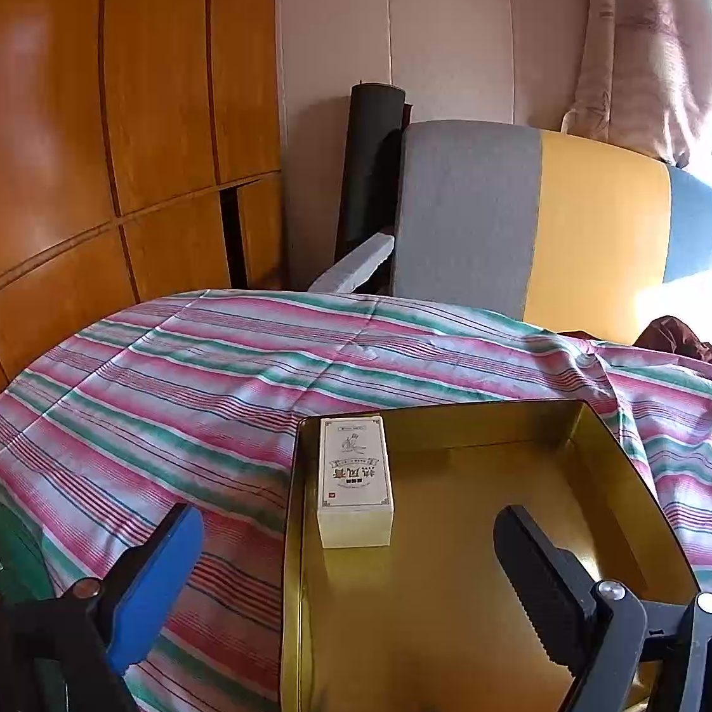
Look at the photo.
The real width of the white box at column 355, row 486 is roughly 2 inches.
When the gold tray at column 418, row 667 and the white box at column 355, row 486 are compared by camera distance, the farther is the white box.
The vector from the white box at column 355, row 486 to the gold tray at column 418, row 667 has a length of 5 inches.
